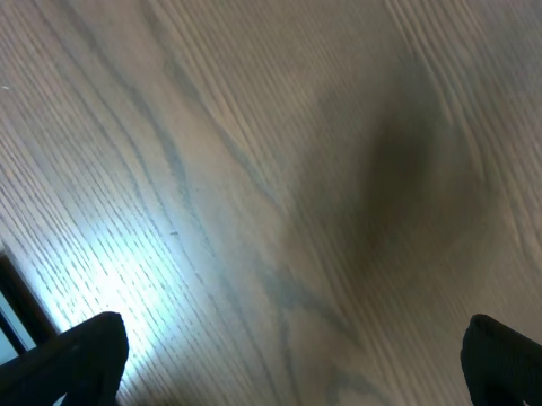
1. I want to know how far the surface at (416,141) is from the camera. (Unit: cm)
around 33.1 centimeters
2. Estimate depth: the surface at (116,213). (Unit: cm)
around 30.3 centimeters
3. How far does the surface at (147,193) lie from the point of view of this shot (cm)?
around 30.6 centimeters
